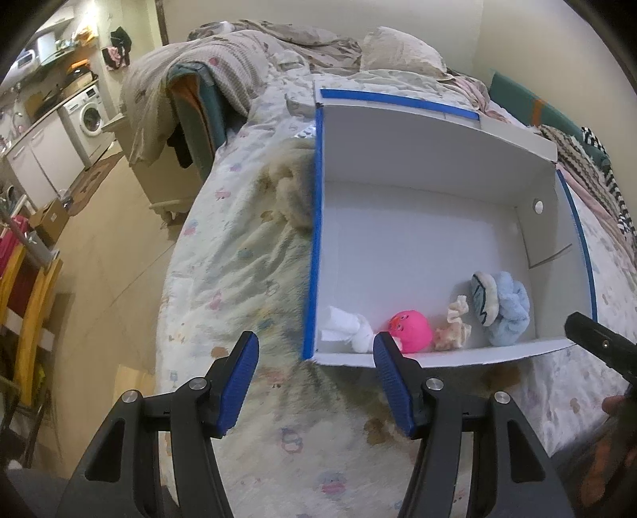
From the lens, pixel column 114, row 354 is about 26.5 inches away.
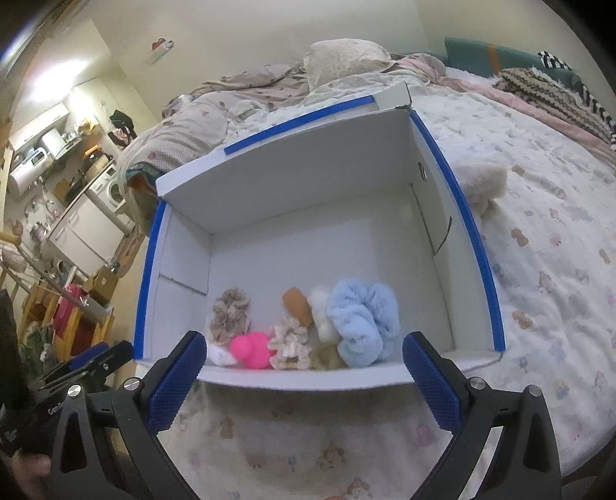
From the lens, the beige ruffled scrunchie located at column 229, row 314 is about 11.4 inches away.
